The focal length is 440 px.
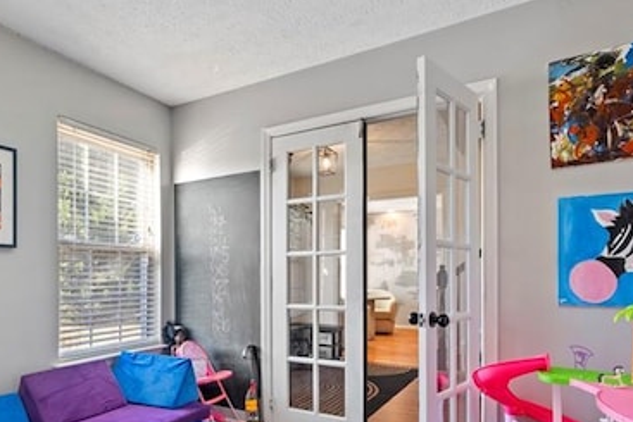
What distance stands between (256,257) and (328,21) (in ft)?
5.40

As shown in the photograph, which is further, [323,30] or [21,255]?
[323,30]

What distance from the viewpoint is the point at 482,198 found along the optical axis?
2821 mm

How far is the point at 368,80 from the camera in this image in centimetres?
323

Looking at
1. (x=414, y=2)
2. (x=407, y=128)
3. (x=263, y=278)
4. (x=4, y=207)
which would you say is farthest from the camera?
(x=407, y=128)

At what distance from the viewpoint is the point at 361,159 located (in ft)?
10.5

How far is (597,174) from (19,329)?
3.31 m

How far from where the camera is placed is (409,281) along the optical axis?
8543 mm

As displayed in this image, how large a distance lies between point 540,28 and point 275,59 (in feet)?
5.03

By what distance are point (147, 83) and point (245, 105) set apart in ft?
2.55

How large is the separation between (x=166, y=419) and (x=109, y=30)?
2357 mm

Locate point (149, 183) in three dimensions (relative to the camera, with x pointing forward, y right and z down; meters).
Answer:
(3.61, -1.43, -0.23)

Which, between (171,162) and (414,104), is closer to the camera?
(414,104)

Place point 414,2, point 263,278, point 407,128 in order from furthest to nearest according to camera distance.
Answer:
1. point 407,128
2. point 263,278
3. point 414,2

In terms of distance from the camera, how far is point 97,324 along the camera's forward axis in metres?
2.92

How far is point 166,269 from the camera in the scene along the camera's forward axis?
3.63 meters

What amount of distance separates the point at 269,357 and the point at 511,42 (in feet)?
8.18

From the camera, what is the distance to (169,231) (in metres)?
3.69

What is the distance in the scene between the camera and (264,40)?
9.71 ft

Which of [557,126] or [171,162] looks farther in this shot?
[171,162]

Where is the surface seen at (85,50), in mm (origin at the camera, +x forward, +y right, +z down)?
(2806, -1517, -1041)

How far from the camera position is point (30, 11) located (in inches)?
92.6

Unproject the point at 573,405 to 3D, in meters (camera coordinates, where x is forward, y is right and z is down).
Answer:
(2.56, 1.34, 1.06)
